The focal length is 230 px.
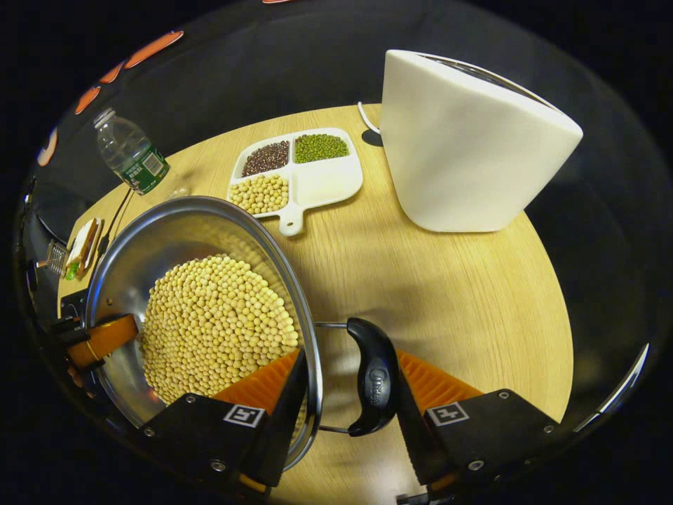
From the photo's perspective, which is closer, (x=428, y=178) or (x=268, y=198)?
(x=428, y=178)

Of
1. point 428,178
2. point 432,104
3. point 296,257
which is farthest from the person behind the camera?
point 296,257

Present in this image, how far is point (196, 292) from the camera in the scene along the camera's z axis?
0.596ft

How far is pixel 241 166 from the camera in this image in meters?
0.250

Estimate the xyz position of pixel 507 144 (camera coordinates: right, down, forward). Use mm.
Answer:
(97, -71, 85)

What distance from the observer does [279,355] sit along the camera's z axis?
152 mm

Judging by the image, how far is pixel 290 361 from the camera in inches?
4.80

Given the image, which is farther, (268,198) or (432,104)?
(268,198)

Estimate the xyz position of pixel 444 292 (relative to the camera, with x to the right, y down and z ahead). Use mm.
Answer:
(96, 40, 179)

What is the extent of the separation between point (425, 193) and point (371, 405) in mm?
166

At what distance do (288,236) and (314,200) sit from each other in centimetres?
5.2

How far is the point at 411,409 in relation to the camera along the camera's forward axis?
0.070 m

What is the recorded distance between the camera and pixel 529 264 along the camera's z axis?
177mm

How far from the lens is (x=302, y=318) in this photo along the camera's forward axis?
4.43 inches

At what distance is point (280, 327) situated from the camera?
0.531ft

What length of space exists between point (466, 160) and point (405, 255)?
0.364 feet

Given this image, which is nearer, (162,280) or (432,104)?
(432,104)

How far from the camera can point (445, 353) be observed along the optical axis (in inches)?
6.22

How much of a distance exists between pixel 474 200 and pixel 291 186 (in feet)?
0.576

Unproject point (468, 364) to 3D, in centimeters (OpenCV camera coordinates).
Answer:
(11.7, 11.2, 15.0)

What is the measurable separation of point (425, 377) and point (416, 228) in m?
0.155

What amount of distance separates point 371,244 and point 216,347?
176mm

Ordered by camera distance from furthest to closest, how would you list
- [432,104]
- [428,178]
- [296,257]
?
1. [296,257]
2. [428,178]
3. [432,104]
